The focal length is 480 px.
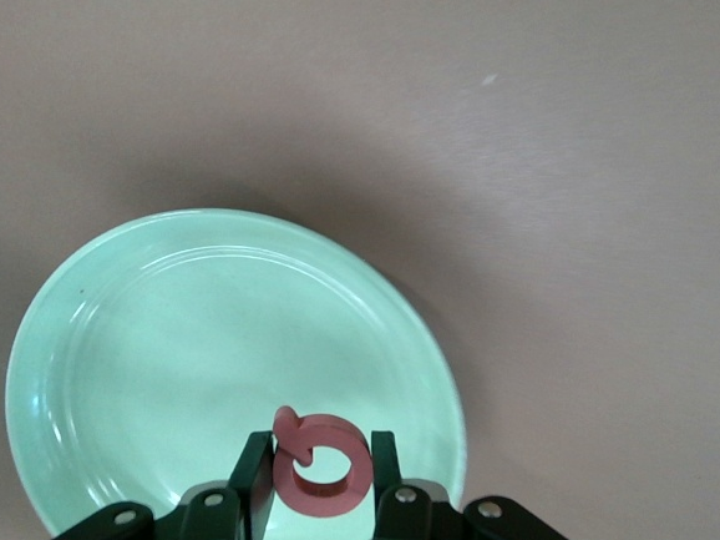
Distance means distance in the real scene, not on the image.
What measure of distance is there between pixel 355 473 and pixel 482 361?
0.282 ft

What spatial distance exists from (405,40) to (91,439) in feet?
0.753

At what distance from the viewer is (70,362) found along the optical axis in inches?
8.51

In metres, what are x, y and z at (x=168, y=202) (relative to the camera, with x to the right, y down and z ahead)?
(-0.083, -0.029, 0.209)

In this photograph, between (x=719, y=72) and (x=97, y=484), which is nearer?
(x=719, y=72)

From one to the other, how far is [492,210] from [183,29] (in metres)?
0.145

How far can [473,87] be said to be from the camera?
19.0 centimetres

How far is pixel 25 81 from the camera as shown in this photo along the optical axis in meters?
0.205

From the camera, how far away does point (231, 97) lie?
199 millimetres

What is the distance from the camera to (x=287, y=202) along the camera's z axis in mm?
204

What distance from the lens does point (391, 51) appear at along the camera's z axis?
190 millimetres

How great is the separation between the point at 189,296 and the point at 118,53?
4.16 inches

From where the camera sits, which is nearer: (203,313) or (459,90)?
(459,90)

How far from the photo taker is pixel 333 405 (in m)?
0.216

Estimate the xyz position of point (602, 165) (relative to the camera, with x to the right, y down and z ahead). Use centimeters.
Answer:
(9.5, -4.1, 19.1)

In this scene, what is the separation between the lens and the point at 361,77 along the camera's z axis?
0.632 feet

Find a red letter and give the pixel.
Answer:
(318, 465)
